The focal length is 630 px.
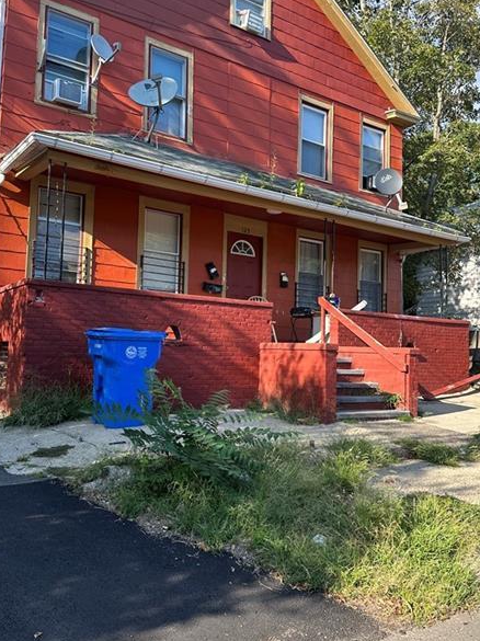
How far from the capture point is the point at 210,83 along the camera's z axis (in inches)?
482

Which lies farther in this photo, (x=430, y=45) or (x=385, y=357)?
(x=430, y=45)

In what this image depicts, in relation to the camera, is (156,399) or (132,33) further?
(132,33)

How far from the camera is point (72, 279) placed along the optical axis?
1029 cm

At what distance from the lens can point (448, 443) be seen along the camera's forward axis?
735 cm

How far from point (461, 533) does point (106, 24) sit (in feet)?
33.6

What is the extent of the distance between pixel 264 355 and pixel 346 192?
6314 mm

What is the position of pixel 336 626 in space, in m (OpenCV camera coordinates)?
(0.47, 1.49, 3.09)

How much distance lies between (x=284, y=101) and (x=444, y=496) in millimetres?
10362

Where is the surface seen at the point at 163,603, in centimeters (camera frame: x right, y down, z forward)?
(-39, 145, 324)

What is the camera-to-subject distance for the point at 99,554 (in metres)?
3.76

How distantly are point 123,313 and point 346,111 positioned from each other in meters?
8.91

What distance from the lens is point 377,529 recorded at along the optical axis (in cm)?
402

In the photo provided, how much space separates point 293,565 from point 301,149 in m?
11.4

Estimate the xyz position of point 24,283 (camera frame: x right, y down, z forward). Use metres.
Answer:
(-2.64, -0.46, 7.65)

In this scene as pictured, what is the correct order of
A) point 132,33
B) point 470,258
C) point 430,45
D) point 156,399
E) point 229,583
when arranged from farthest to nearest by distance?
point 470,258 → point 430,45 → point 132,33 → point 156,399 → point 229,583

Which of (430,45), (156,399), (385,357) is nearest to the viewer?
(156,399)

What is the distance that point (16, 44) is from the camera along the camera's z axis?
988 centimetres

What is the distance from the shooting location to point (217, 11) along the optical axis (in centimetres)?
1248

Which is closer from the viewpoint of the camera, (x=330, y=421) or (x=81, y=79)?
(x=330, y=421)

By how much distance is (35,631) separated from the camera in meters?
2.85

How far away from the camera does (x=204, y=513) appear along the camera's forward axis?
14.0 feet

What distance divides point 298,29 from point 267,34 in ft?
3.40
